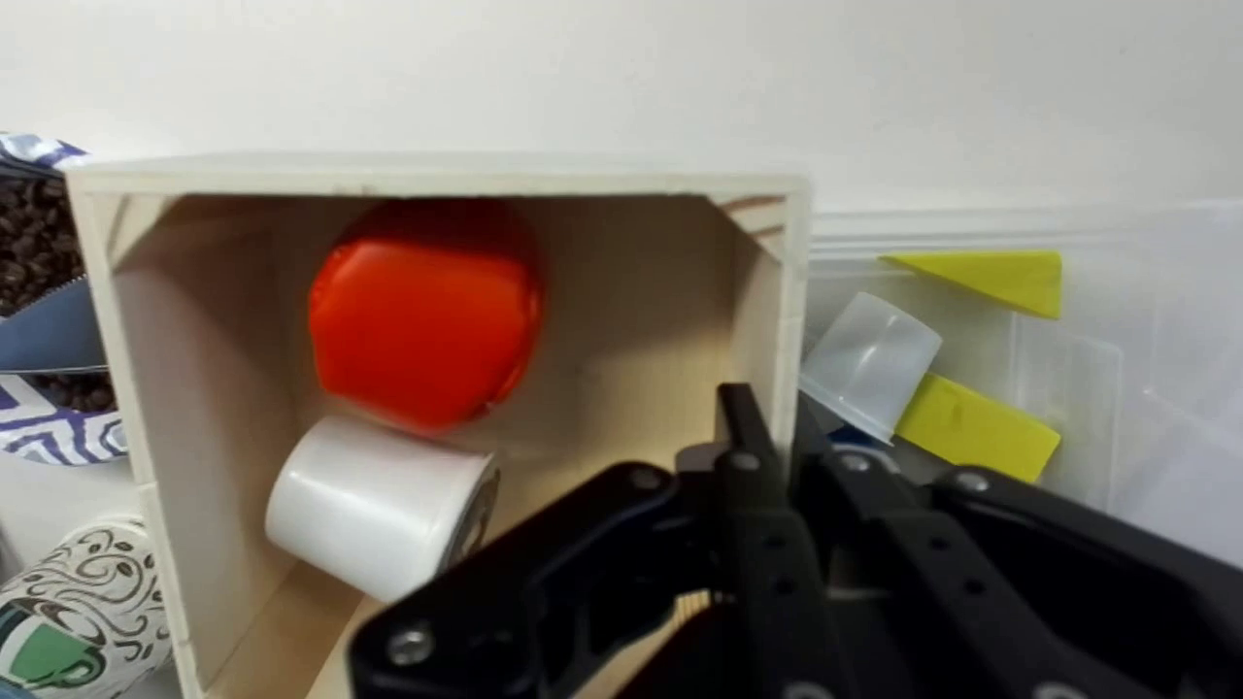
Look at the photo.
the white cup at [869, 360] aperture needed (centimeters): 4.3
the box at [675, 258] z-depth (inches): 7.1
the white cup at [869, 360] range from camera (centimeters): 27.2
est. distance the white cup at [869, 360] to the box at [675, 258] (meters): 0.125
